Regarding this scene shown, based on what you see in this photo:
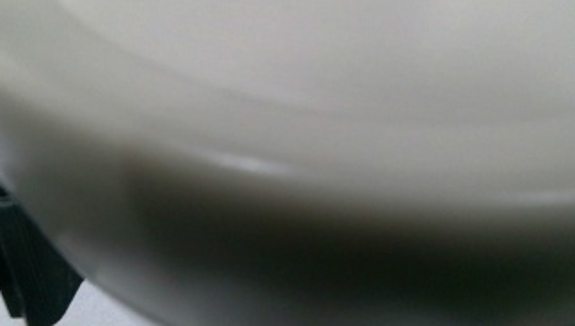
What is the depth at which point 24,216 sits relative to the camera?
0.229 feet

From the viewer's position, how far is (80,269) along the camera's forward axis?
7.8cm

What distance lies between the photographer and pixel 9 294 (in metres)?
0.072

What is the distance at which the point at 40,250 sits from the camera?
0.233ft
